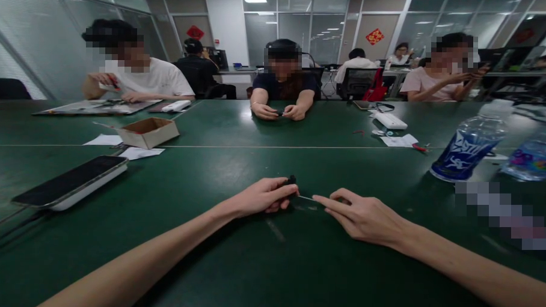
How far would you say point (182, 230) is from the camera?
0.891ft

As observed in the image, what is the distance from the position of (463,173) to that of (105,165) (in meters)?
0.796

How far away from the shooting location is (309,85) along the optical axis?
101.0 cm

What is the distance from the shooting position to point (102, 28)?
0.889 m

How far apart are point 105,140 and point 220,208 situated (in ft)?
1.974

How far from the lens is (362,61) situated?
1895 mm

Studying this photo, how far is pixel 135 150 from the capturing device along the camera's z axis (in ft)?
1.863

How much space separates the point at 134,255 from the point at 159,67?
4.302 feet

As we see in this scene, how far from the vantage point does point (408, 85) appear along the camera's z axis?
3.946 ft

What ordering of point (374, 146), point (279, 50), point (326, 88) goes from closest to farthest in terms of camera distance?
point (374, 146) → point (279, 50) → point (326, 88)

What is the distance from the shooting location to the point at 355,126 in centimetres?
69.4

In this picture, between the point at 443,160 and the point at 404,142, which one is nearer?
the point at 443,160

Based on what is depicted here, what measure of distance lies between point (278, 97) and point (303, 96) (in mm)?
198

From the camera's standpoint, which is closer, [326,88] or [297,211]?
[297,211]

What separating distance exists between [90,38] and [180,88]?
456 millimetres

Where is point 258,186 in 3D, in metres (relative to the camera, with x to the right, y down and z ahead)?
(-0.025, 0.073, 0.339)

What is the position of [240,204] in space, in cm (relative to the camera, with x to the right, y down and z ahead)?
(-4.9, 10.4, 30.9)

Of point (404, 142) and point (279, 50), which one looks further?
point (279, 50)

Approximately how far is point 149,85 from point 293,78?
91.2 cm

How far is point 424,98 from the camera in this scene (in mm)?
1193

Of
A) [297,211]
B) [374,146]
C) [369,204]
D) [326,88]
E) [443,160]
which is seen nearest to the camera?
[369,204]

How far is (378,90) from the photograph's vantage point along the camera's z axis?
1.945 m

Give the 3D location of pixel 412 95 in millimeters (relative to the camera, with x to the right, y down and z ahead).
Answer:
(1006, -560, 1226)
